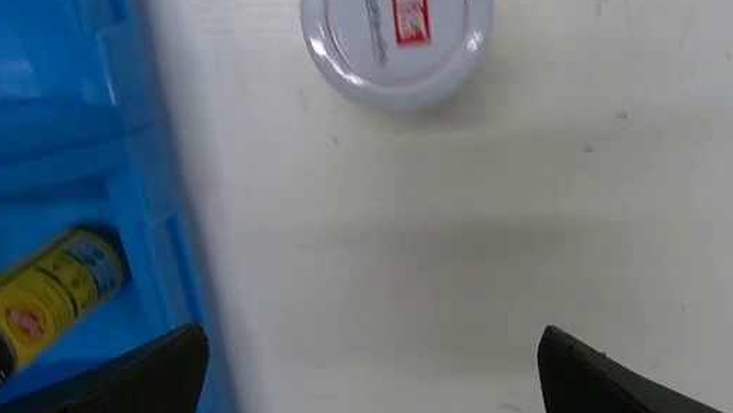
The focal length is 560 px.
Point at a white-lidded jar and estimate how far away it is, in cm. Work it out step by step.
Pixel: (396, 3)
Endpoints: (301, 17), (491, 17)
Size in the image = 491 − 301 = 190 px
True size ≈ 6.0 cm
Distance from the camera = focal length × true size / size in the image = 560 × 6.0 / 190 = 17.7 cm
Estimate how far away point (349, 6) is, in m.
0.17
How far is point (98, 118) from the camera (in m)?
0.22
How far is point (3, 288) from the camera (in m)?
0.23
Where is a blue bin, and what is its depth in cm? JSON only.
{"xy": [54, 144], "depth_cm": 21.1}
